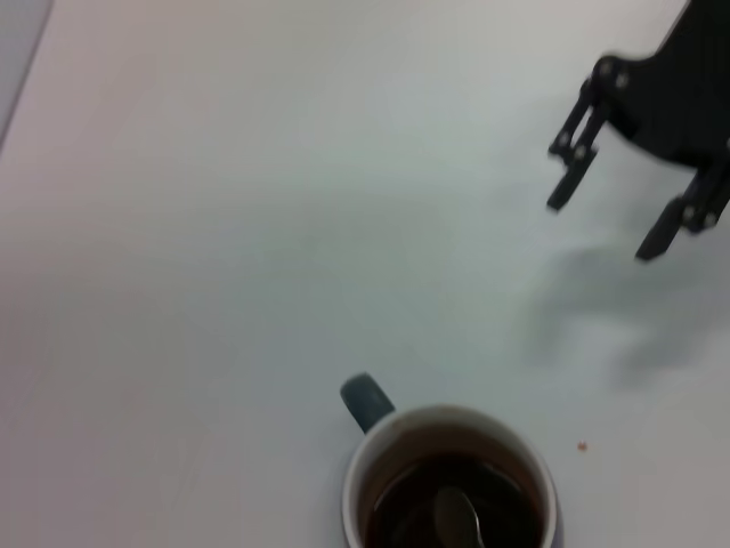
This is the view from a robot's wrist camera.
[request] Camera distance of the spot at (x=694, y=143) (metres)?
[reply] About 0.298 metres
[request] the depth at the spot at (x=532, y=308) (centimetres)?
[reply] About 38.8 centimetres
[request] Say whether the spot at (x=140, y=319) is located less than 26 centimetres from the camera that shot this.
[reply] No
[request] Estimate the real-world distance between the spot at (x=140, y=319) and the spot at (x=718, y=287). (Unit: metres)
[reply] About 0.331 metres
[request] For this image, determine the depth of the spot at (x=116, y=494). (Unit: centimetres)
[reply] About 37.2 centimetres
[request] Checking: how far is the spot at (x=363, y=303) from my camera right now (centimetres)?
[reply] About 40.7 centimetres
